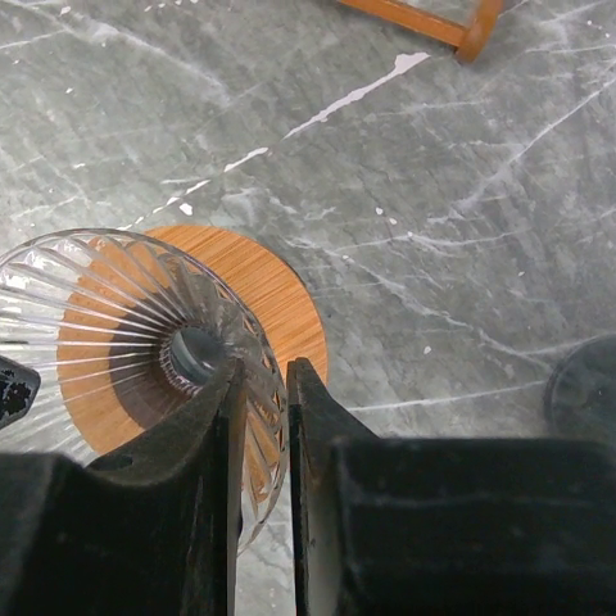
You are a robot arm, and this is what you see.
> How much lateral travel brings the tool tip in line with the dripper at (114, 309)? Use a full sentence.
For the fingers to line up with the dripper at (114, 309), the hand should shift 5.8 centimetres to the left.
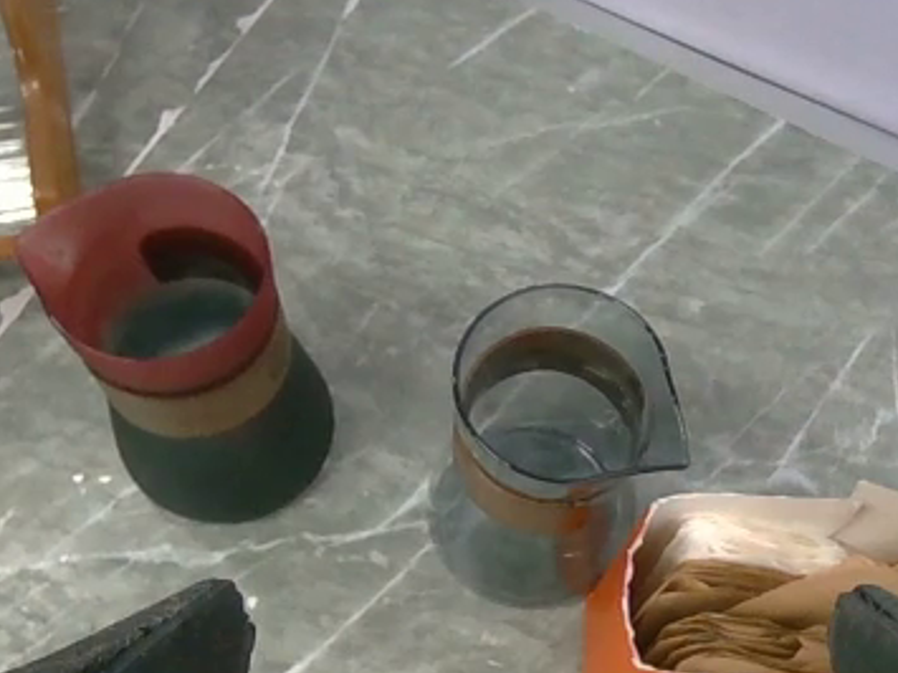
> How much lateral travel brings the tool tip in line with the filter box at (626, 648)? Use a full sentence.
For the fingers to line up with the filter box at (626, 648), the hand should shift 1.8 centimetres to the right.
